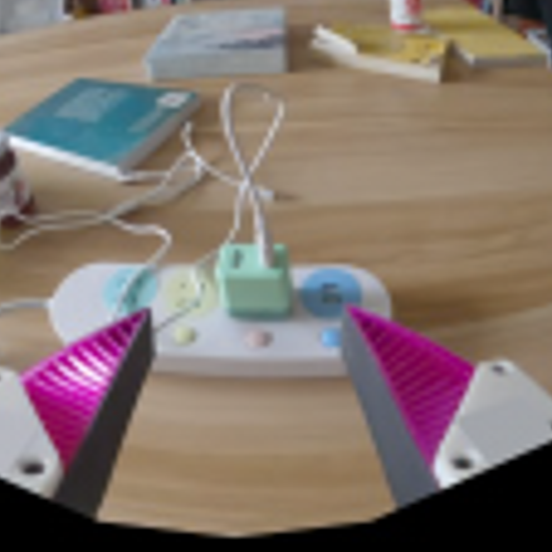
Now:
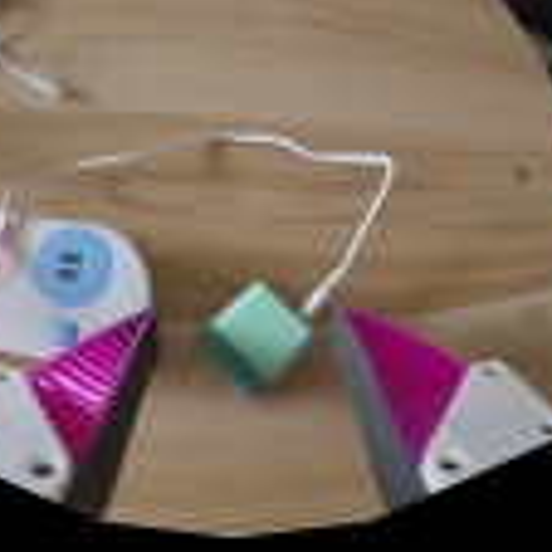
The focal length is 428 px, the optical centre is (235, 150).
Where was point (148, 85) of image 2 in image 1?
[338, 185]
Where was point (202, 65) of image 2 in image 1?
[372, 169]
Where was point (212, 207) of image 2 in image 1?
[409, 256]
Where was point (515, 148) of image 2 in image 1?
out of view
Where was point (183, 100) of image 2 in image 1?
[366, 192]
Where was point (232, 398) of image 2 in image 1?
hidden
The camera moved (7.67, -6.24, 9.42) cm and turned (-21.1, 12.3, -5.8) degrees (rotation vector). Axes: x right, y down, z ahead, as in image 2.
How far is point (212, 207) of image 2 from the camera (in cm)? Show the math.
In image 1: (409, 256)
Lens distortion: too large to triangulate
Estimated depth ~ 25.2 cm
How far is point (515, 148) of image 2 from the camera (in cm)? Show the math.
In image 1: out of view, so can't triangulate
Estimated depth ~ 30.8 cm
